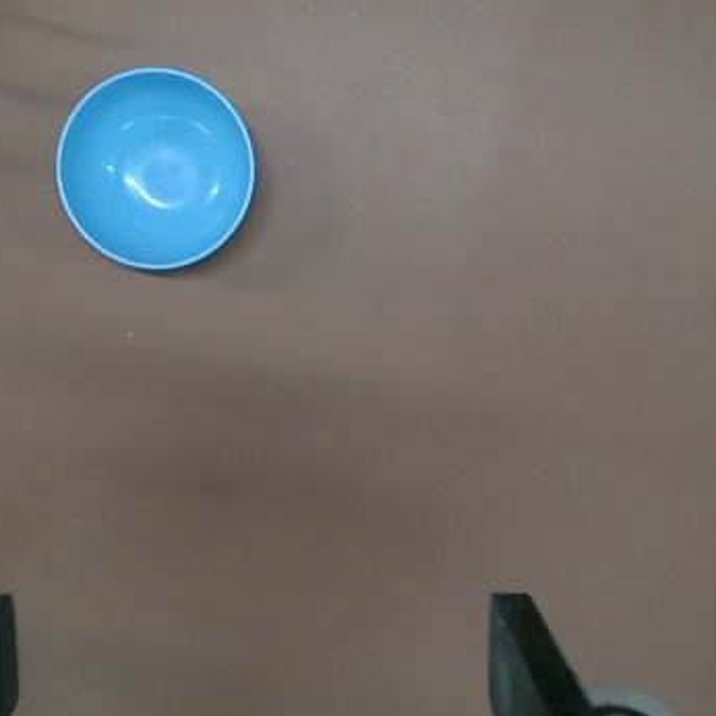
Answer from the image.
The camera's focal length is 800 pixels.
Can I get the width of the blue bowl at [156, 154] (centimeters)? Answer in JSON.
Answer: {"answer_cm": 13.4}
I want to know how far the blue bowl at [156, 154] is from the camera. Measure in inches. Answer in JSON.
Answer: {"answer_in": 22.6}
